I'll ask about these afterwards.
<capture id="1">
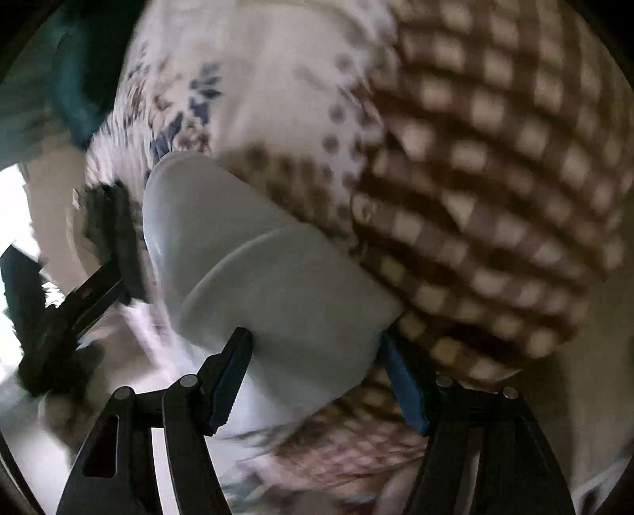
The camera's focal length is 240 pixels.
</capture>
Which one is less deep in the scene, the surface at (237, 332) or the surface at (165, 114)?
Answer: The surface at (237, 332)
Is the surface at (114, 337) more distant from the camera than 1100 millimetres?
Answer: Yes
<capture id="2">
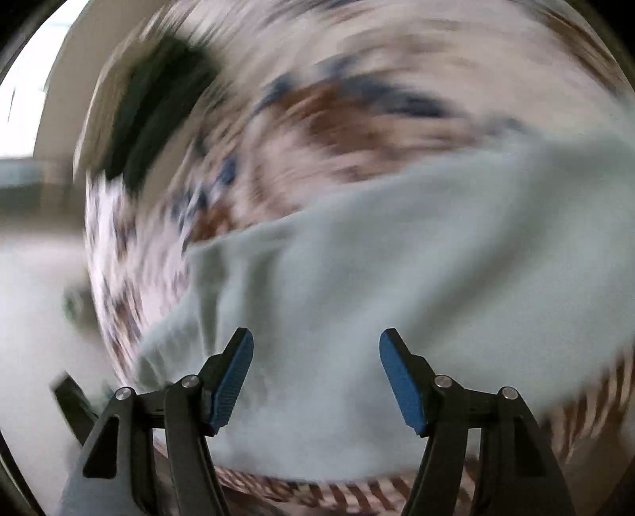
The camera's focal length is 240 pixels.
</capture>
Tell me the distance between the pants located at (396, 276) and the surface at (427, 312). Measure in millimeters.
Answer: 32 millimetres
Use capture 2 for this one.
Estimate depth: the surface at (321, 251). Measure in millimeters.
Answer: 184 millimetres
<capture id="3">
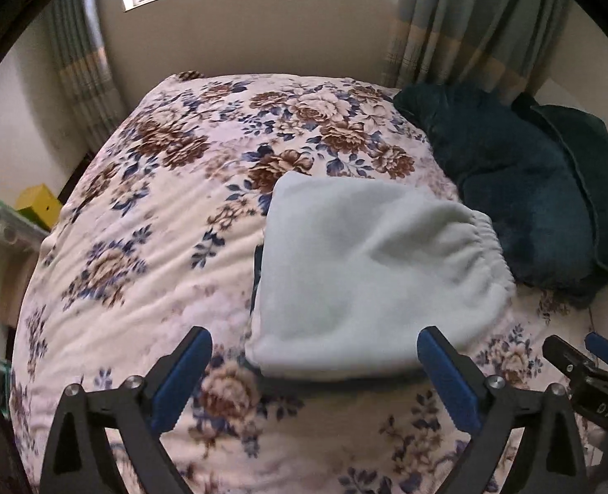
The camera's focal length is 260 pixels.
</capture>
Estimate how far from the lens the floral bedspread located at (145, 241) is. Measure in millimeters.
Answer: 462 millimetres
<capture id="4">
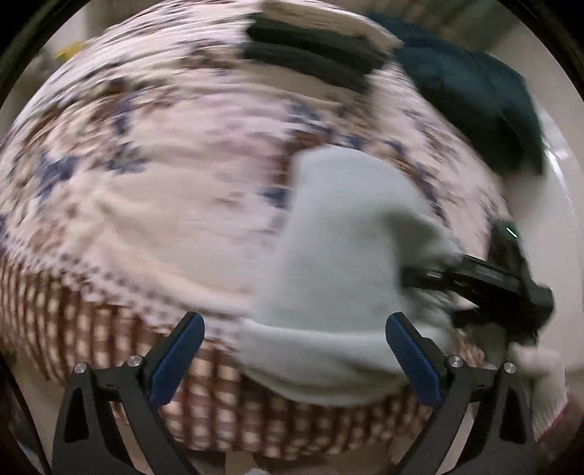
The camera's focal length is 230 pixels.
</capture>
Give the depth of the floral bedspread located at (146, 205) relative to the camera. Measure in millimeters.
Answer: 223 millimetres
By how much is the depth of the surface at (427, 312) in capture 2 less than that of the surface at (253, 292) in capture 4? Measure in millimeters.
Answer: 96 millimetres
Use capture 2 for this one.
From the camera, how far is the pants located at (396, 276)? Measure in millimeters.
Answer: 159 millimetres
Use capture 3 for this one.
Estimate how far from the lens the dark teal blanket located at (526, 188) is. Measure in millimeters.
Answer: 424 millimetres
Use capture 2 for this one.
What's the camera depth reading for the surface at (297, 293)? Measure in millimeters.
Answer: 192 millimetres
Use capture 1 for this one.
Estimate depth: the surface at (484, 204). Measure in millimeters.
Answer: 89 millimetres
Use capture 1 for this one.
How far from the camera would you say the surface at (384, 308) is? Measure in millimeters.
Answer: 125 millimetres
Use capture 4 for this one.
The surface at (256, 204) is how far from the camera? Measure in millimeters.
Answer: 269 millimetres
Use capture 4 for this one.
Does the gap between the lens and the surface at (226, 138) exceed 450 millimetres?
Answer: No
